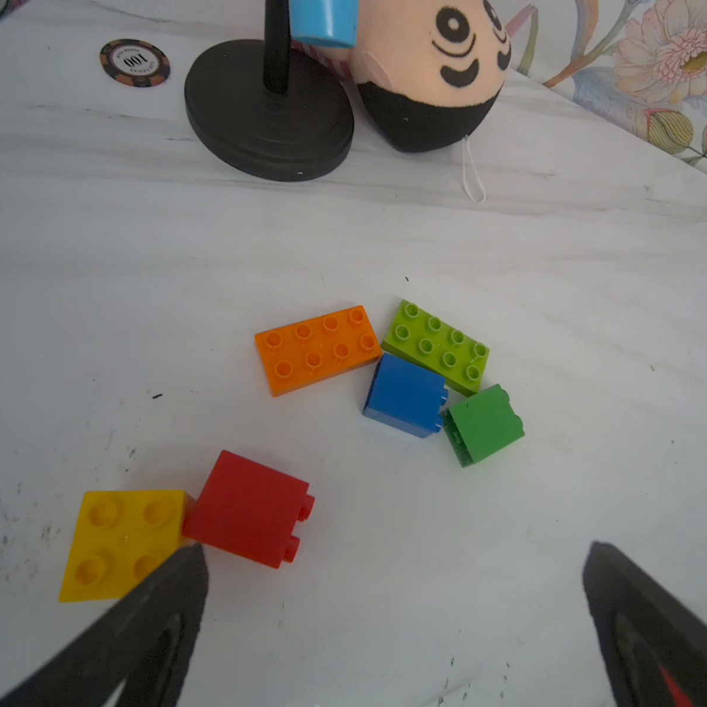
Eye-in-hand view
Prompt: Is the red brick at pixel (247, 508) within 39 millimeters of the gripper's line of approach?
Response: no

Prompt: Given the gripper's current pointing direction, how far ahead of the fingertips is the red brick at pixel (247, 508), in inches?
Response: I'd say 2 inches.

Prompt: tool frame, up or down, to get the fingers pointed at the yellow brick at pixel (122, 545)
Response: Go down.

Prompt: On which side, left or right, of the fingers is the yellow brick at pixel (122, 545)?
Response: Left!

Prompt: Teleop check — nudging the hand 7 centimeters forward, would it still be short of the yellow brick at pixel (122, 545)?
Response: no

